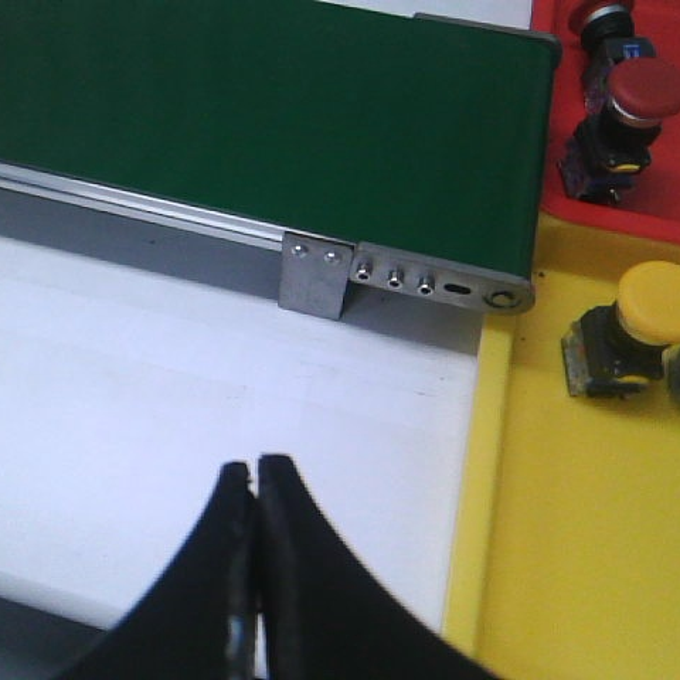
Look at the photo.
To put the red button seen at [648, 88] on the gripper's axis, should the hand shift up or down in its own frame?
up
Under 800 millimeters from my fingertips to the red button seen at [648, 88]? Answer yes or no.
yes
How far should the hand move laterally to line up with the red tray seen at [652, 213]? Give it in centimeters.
22.2 centimeters right
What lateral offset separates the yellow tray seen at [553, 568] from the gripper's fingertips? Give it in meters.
0.130 meters right
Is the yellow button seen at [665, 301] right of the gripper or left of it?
right
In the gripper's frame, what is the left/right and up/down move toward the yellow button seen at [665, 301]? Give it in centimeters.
16.5 centimeters right, then 2.2 centimeters down
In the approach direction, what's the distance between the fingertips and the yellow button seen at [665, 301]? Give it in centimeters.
around 17.7 centimeters
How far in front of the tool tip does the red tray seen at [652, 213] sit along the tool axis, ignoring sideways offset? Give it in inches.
around 11.8 inches
